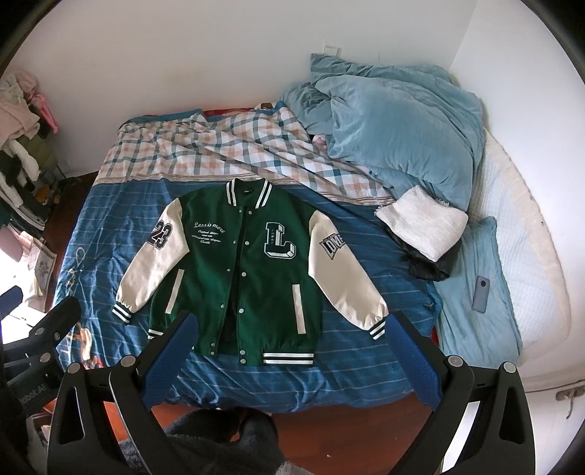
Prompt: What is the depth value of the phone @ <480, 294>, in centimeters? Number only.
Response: 63.5

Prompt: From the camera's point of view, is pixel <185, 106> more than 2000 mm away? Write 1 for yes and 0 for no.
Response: 0

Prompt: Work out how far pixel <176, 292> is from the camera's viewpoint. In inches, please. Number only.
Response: 24.4

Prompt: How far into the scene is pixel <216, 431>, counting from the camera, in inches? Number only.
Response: 20.0

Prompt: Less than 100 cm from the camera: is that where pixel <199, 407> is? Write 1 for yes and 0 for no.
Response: 1

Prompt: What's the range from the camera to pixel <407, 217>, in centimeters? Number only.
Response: 76.4

